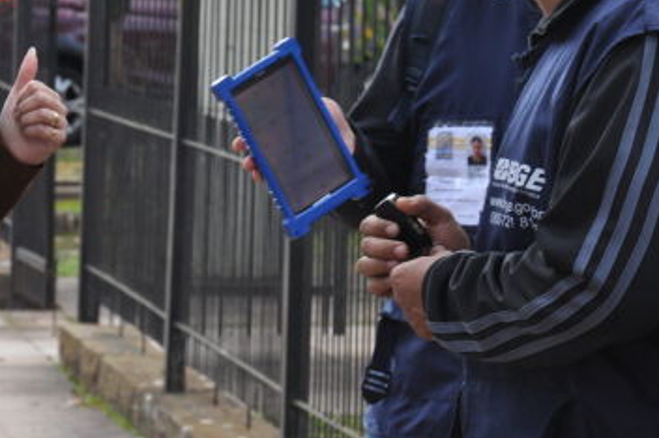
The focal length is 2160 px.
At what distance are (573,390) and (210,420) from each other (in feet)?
16.2

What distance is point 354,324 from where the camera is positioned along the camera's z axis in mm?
6219

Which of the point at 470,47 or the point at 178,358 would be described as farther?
the point at 178,358

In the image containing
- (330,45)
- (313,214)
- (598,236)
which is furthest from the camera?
(330,45)

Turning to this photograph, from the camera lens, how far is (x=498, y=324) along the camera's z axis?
2736 millimetres

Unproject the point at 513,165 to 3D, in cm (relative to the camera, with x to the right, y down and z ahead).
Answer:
(24, -7, 286)

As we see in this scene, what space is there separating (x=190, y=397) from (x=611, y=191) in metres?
5.51

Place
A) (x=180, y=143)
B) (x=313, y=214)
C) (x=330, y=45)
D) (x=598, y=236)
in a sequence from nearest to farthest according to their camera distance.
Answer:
1. (x=598, y=236)
2. (x=313, y=214)
3. (x=330, y=45)
4. (x=180, y=143)

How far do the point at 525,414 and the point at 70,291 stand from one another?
31.5ft

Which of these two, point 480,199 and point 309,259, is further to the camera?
point 309,259

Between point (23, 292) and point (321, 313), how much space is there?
518 centimetres

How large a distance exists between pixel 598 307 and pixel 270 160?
958mm

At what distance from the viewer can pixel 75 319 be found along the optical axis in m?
10.1

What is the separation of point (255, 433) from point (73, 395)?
197 cm

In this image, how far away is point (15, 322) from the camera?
1106 cm

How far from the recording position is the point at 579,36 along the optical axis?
2748 mm

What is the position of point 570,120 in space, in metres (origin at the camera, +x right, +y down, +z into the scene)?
(0.30, -0.12, 2.72)

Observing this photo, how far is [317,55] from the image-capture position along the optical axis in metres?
6.51

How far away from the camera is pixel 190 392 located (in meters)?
8.06

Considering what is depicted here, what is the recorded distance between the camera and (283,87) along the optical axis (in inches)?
138

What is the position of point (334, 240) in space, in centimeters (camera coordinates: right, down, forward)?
(1, 6, 632)

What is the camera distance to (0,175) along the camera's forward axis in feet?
12.3
